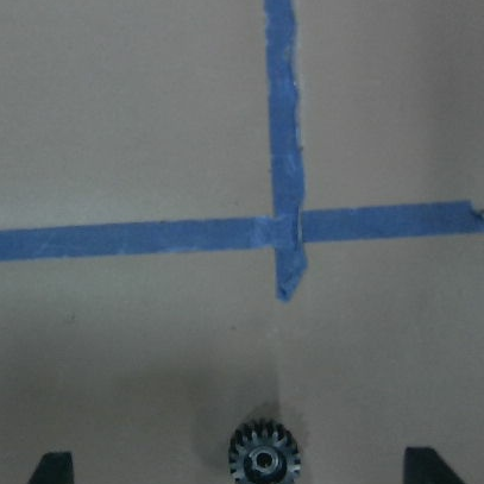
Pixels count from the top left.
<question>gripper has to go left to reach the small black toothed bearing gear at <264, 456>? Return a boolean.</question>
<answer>False</answer>
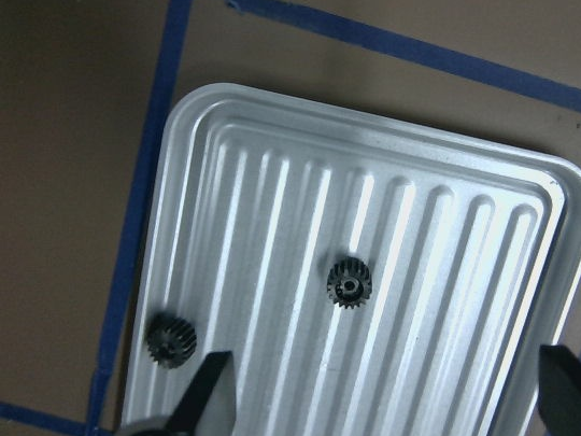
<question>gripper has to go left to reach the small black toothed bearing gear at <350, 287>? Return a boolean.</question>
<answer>True</answer>
